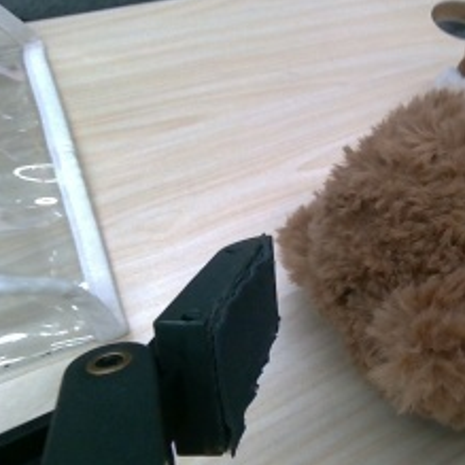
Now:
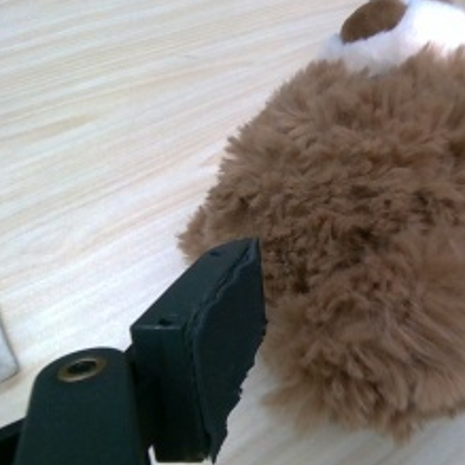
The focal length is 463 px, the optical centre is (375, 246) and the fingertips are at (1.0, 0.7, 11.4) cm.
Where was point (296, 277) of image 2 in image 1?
[410, 275]
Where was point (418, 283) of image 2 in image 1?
out of view
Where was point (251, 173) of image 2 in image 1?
[374, 179]
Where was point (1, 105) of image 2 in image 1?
[127, 100]
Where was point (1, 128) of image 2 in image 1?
[126, 119]
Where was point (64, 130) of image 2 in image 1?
[179, 126]
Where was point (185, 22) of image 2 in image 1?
[289, 43]
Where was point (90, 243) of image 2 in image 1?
[196, 227]
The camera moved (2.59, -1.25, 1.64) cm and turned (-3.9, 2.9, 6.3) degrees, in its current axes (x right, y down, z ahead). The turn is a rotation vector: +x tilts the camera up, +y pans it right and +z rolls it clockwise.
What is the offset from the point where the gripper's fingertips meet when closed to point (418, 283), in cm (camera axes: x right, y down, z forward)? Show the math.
In image 1: out of view, so can't triangulate
Depth ≈ 11.0 cm
Right of the camera = (x - centre x) · depth / focal length = (418 - 375) · 11.0 / 463 = 1.0 cm
Down from the camera = (y - centre y) · depth / focal length = (283 - 246) · 11.0 / 463 = 0.9 cm
From the fingertips = (right, down, depth) - fingertips = (1.0, 0.9, 11.0) - (1.0, 0.7, 11.4) = (0.0, 0.2, -0.4) cm
Is that point where the fingertips would close? yes
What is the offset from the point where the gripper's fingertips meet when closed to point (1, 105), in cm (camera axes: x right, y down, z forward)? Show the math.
In image 1: (127, 100)
Lens distortion: small
Corrected for the turn = (127, 100) rotated by (3.9, -2.9, -6.3) degrees = (73, 91)
Parallax in x = 73 - 1 = 72 px
Pixels from centre = 73 - 375 = -302 px
Depth = (focal length · move right - pixels from centre · move ahead) / parallax = (463 · 2.59 - (-302) · 1.64) / 72 = (1199.17 - (-495.28)) / 72 = 1694.45 / 72 = 23.5 cm
Right of the camera ≈ -19.2 cm
Down from the camera ≈ -7.3 cm
From the fingertips = (right, down, depth) - fingertips = (-19.2, -7.3, 23.5) - (1.0, 0.7, 11.4) = (-20.2, -8.0, 12.1) cm
Is that point where the fingertips would close? no
